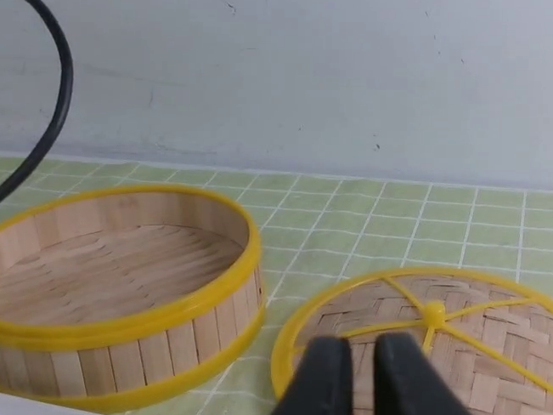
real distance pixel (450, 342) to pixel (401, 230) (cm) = 22.7
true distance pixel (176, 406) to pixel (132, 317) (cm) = 6.8
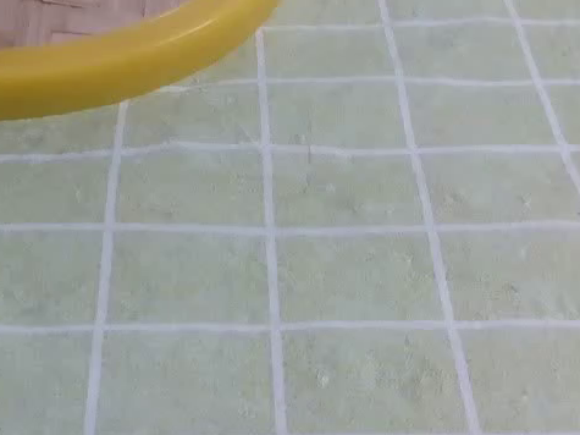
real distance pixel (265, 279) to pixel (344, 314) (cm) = 2.6
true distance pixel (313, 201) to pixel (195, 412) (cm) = 9.2
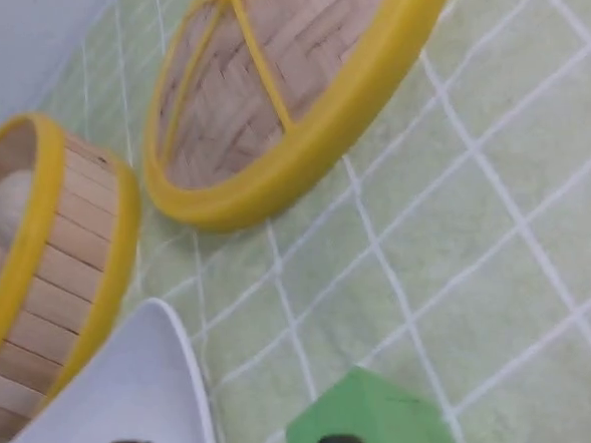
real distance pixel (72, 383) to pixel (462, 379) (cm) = 22.8
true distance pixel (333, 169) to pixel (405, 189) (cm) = 5.0
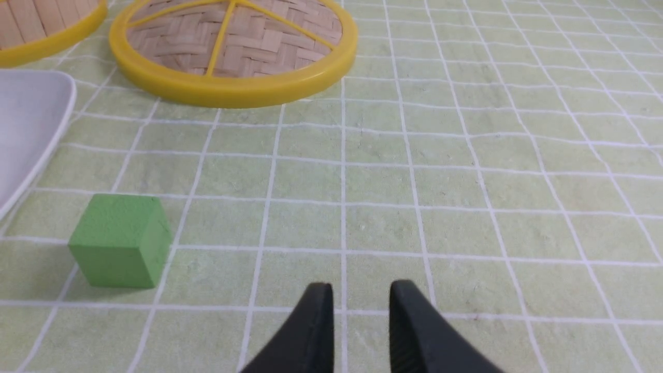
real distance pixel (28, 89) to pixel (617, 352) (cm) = 40.8
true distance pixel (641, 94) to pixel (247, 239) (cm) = 37.8
